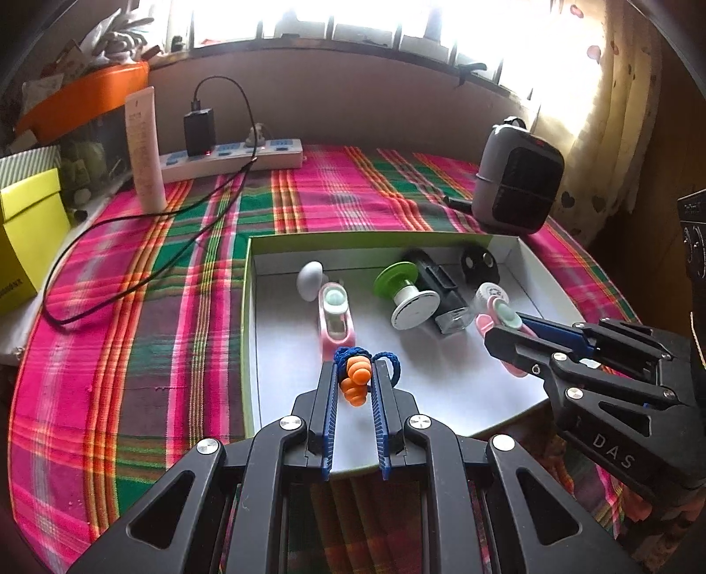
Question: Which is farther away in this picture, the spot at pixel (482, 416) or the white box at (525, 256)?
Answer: The white box at (525, 256).

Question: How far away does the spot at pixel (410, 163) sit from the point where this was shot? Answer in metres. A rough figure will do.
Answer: About 0.43 m.

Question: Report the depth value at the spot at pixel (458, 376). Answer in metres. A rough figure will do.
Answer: About 0.16 m.

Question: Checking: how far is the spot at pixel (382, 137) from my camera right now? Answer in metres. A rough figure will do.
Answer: About 0.51 m.

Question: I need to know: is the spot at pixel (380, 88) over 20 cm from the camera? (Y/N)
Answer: Y.

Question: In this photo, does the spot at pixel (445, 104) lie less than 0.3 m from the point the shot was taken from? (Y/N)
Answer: N.

